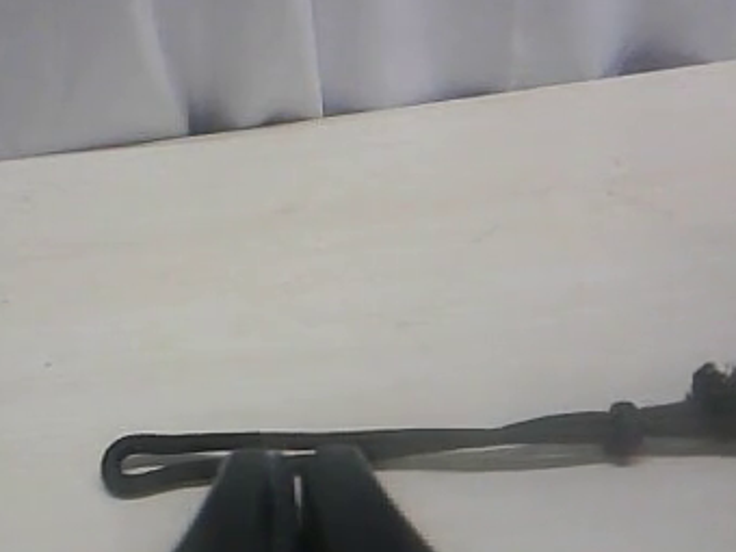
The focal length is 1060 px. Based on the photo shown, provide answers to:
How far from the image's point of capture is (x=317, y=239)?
54.7 centimetres

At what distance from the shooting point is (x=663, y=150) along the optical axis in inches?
23.75

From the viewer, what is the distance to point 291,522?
0.10 metres

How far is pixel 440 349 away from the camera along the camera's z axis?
1.509 feet

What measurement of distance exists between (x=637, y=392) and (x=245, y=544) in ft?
1.18

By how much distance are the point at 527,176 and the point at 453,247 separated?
3.27 inches

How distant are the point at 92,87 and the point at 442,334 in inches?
12.00

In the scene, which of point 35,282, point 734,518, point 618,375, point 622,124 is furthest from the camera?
point 622,124

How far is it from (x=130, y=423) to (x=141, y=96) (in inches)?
11.21

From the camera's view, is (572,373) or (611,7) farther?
(611,7)

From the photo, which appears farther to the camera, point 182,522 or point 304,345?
point 304,345

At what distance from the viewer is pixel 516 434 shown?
16.11 inches

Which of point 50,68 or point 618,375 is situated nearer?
point 618,375

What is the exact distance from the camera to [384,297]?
19.56 inches

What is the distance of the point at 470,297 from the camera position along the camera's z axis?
0.49 metres

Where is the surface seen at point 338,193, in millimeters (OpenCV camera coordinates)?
(-16, -46, 589)

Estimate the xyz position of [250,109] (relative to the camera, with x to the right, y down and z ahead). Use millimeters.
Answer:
(-74, -105, 667)

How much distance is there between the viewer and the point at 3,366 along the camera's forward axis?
18.52 inches

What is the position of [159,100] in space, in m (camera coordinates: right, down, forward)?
(-0.130, -0.109, 0.655)

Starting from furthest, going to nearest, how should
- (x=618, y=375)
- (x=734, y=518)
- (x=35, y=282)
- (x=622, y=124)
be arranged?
1. (x=622, y=124)
2. (x=35, y=282)
3. (x=618, y=375)
4. (x=734, y=518)

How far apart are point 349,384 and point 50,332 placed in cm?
15.0

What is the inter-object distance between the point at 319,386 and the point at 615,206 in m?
0.20

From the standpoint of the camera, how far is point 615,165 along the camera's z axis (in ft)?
1.94
